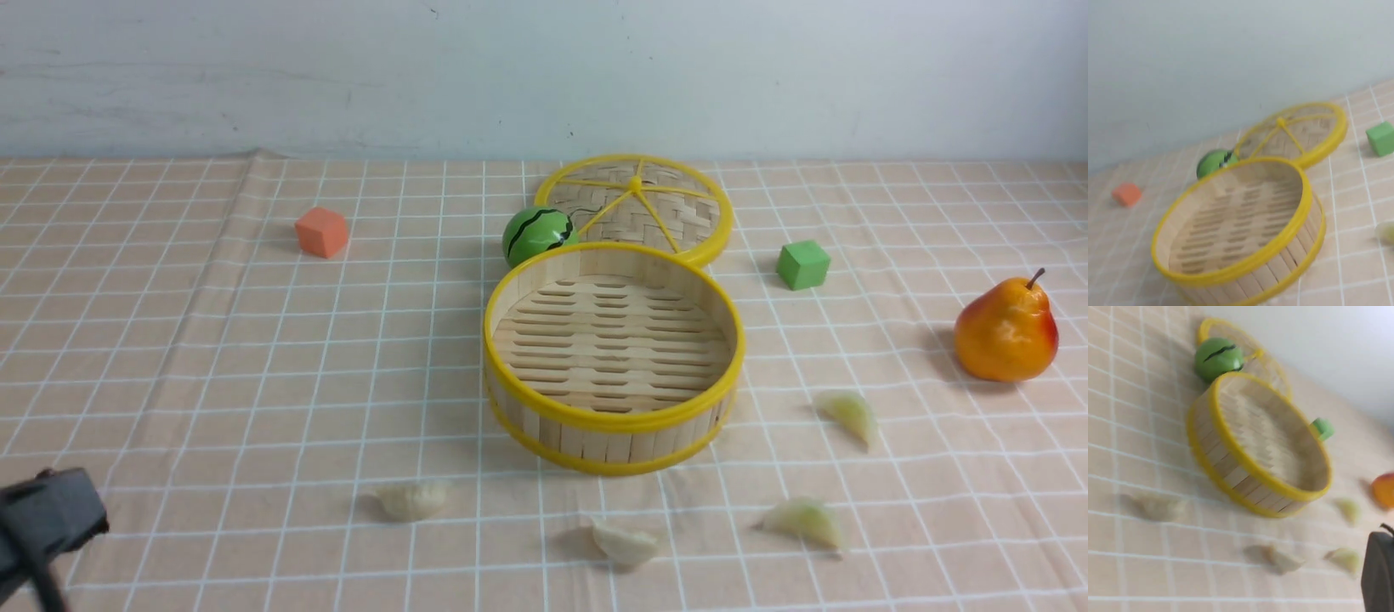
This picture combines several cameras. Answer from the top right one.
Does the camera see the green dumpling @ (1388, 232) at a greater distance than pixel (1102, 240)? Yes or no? No.
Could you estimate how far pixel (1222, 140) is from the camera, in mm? The camera is 848 mm from pixel (1222, 140).
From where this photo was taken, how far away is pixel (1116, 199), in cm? Pixel (1116, 199) sits about 79.4 cm away.
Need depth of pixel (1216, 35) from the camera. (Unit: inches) It's roughly 29.7 in from the lens.
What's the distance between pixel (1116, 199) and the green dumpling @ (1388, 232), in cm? Straight line: 55.8 cm.
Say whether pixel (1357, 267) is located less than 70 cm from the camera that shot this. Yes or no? Yes.
